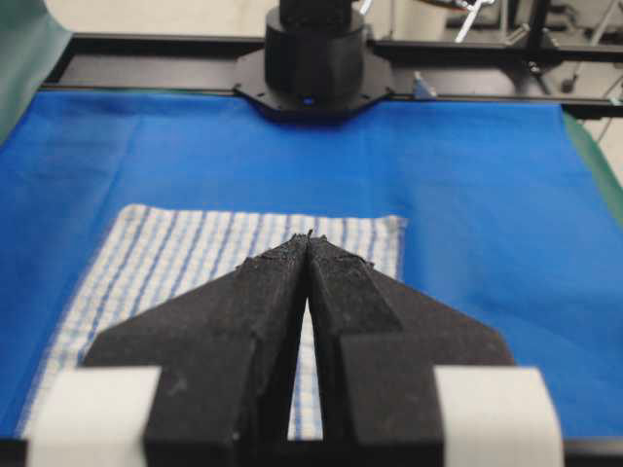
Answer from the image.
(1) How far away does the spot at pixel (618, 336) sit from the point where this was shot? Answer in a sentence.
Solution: It's roughly 9.2 cm from the lens.
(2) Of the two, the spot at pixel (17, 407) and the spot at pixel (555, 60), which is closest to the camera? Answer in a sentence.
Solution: The spot at pixel (17, 407) is closer to the camera.
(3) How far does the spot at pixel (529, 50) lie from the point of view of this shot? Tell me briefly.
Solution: Depth: 66.4 cm.
